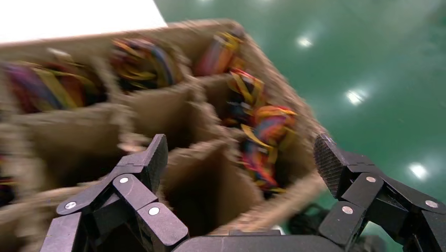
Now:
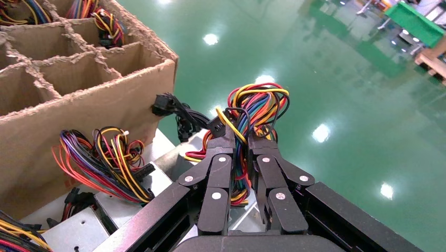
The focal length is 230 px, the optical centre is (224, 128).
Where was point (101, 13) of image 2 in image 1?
[244, 78]
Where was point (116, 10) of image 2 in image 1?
[260, 65]
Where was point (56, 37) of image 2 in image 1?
[181, 103]
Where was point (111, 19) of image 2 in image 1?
[256, 87]
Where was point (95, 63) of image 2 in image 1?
[225, 151]
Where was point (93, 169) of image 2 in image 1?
out of view
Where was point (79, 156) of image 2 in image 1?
out of view
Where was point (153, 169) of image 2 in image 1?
out of view
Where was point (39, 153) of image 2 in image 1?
out of view
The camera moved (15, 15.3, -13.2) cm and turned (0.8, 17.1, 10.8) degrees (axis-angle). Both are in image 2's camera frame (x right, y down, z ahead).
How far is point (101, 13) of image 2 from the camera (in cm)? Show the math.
Match in image 1: (244, 78)
Lens distortion: small
Corrected for the turn = (244, 78) rotated by (-0.8, -17.1, -10.8) degrees = (165, 84)
Disparity in y = 84 - 13 = 71 px
Pixels from centre = 84 - 128 = -44 px
Depth = (focal length · move down - pixels from centre · move ahead) / disparity = (230 · 15.3 - (-44) · (-13.2)) / 71 = (3519 - 580.8) / 71 = 2938.2 / 71 = 41.4 cm
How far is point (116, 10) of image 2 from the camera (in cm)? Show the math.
Match in image 1: (260, 65)
Lens distortion: small
Corrected for the turn = (260, 65) rotated by (-0.8, -17.1, -10.8) degrees = (179, 69)
Disparity in x = 179 - 116 = 63 px
Pixels from centre = 179 - 224 = -45 px
Depth = (focal length · move right - pixels from centre · move ahead) / disparity = (230 · 15 - (-45) · (-13.2)) / 63 = (3450 - 594) / 63 = 2856 / 63 = 45.3 cm
